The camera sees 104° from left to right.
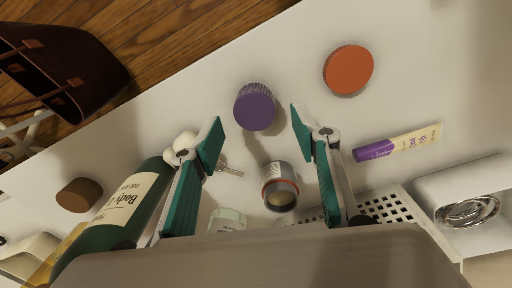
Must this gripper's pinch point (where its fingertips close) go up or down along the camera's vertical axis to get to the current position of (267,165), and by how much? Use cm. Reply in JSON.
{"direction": "down", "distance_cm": 4.1}

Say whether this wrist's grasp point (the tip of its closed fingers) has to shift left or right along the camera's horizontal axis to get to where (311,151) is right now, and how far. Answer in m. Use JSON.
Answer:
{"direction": "right", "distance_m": 0.040}

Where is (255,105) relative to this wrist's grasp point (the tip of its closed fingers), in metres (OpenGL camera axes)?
(-0.001, 0.026, -0.024)

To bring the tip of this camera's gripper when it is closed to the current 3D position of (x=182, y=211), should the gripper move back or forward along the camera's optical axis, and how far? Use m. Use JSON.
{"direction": "back", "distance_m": 0.076}

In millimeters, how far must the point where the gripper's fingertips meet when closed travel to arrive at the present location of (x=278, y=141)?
89

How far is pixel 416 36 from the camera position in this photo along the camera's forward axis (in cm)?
19.3

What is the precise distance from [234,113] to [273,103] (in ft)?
0.132

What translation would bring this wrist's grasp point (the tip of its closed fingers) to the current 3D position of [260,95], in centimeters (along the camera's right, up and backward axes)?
(0.4, 3.4, -1.9)

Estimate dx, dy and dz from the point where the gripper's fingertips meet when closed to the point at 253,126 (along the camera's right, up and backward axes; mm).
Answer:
(-3, 6, -36)

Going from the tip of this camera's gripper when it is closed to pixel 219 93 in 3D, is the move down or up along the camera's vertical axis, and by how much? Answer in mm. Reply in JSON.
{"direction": "up", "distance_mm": 45}

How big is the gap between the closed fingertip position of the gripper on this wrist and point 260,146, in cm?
9.0

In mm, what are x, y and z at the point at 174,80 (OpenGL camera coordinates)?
(-89, 70, -219)

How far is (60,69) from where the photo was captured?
0.701 metres

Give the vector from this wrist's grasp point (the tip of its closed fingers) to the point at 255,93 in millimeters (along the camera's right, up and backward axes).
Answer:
(-1, 36, -18)

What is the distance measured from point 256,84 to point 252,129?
0.048 metres

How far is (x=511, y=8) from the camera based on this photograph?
0.180m

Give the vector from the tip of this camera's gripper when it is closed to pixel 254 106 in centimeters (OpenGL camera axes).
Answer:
(-0.2, 2.5, -2.5)

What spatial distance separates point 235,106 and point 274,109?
3.9 cm

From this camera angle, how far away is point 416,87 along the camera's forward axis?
0.218 meters

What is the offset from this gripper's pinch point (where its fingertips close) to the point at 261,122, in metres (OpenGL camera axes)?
(0.006, 0.010, -0.034)
